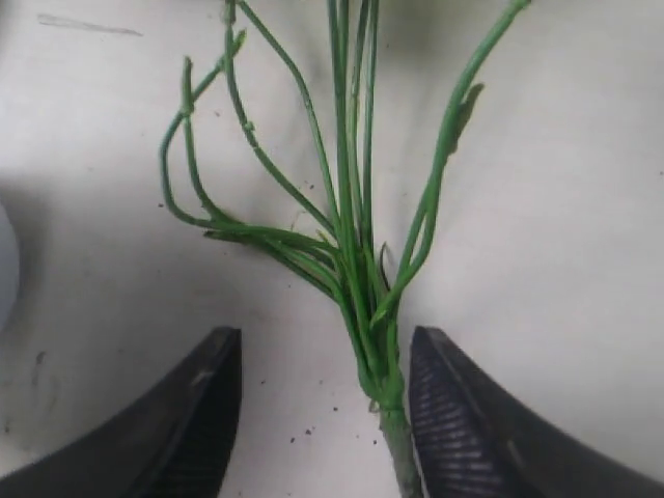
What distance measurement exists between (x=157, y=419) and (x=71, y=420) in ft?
0.447

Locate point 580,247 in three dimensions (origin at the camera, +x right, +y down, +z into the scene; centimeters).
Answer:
(9.9, 0.7, 20.3)

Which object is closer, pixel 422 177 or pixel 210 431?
pixel 210 431

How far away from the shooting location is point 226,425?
4.05 inches

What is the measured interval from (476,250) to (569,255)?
3.6 centimetres

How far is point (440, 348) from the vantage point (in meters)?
0.104

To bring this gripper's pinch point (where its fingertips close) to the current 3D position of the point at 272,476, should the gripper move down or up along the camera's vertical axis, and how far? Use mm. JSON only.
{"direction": "down", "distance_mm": 59}

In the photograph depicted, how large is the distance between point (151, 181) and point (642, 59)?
205 mm

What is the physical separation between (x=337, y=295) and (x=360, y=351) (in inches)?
0.85

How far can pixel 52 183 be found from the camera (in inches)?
7.76

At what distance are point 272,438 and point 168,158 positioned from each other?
0.113 metres

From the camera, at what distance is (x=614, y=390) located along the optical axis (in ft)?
0.650

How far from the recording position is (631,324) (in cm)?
20.1

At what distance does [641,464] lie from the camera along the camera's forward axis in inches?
7.70

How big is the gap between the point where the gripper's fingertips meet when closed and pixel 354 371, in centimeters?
7.8

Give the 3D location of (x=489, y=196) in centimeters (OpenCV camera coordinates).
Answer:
(6.3, -1.3, 20.4)

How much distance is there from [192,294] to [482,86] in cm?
13.4

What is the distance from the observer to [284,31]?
8.17 inches

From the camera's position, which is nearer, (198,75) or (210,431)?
(210,431)

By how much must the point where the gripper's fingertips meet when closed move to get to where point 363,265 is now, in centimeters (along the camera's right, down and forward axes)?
(1.3, -1.9, 6.5)

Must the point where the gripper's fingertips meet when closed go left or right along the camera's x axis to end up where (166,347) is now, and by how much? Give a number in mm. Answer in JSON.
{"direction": "left", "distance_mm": 61}

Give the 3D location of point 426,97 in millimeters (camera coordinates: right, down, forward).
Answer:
(39, -53, 207)

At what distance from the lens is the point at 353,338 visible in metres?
0.184

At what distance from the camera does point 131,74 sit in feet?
0.666
